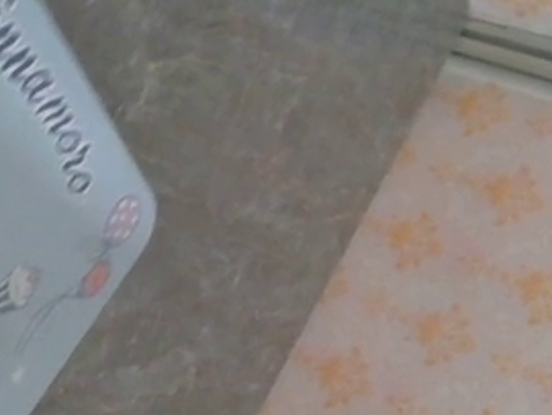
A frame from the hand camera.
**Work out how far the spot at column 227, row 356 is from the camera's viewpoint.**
0.550 m

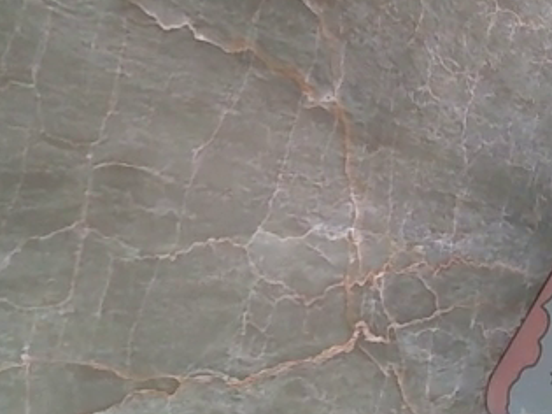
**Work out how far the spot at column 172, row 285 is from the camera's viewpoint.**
0.161 m

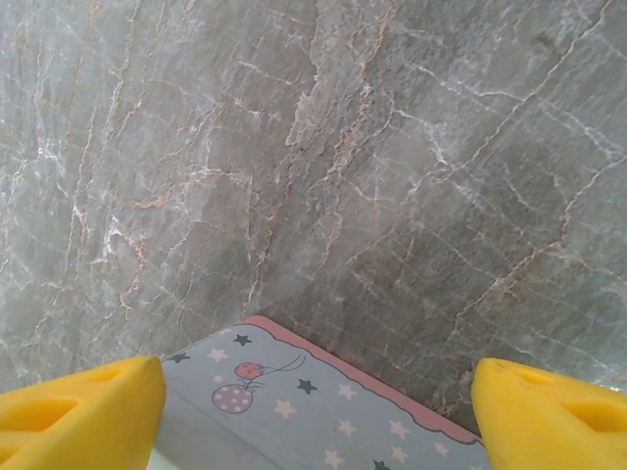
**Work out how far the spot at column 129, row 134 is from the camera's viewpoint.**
0.186 m

